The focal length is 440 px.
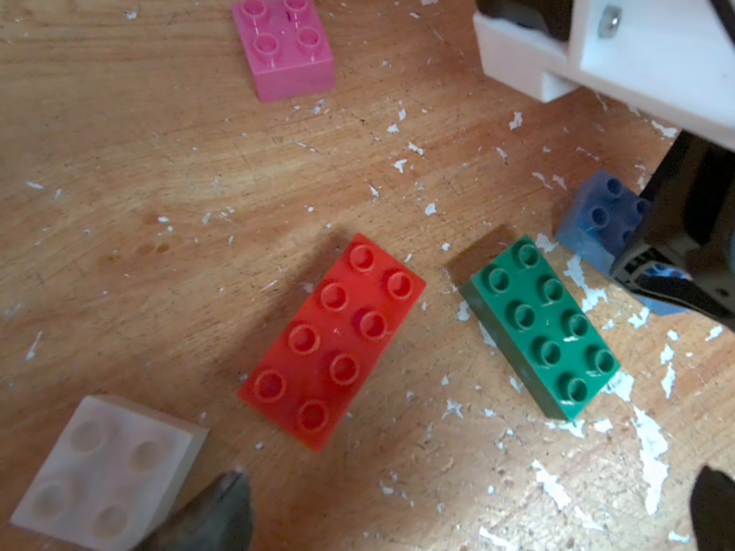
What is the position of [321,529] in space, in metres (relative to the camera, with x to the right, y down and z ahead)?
(-0.014, 0.081, 0.166)

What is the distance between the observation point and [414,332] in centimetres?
18.3

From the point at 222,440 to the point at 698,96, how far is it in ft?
0.574

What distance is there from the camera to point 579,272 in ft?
0.634

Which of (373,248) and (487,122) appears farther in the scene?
(487,122)

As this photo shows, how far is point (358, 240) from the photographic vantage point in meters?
0.169

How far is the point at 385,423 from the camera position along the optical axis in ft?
0.573

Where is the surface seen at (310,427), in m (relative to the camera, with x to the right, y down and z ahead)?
(-0.016, 0.045, 0.154)

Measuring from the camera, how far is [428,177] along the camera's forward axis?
0.197 meters

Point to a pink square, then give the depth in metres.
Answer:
(283, 47), 0.185 metres

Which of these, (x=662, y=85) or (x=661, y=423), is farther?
(x=661, y=423)

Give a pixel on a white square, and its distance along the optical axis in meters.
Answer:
(108, 474), 0.147 meters

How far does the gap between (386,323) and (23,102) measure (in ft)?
0.504

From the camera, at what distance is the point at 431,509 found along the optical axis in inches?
6.65

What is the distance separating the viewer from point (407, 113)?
203mm

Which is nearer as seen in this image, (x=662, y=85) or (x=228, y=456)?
(x=662, y=85)

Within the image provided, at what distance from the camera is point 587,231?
0.565 ft

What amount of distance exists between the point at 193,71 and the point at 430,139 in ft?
0.333

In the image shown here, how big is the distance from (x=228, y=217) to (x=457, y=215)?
0.093 m
